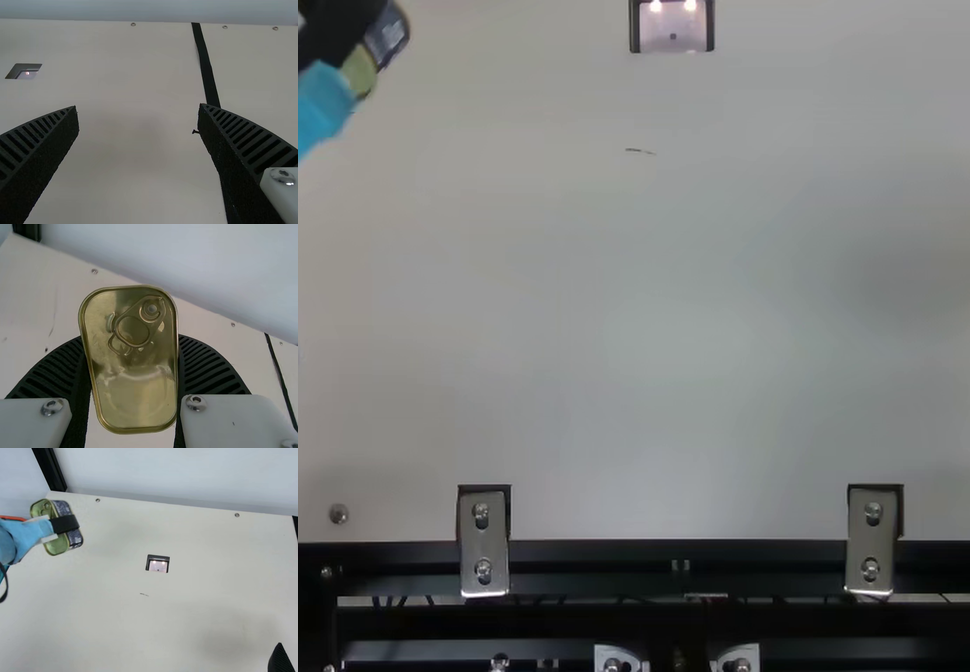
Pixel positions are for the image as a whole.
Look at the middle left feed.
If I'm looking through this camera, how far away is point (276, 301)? 54.9 centimeters
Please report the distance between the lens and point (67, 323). 32.8 centimeters
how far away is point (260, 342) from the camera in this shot 60.3 centimeters
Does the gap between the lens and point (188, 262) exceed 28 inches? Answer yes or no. No
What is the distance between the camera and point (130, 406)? 10.8 centimeters
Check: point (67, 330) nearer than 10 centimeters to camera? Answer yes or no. No
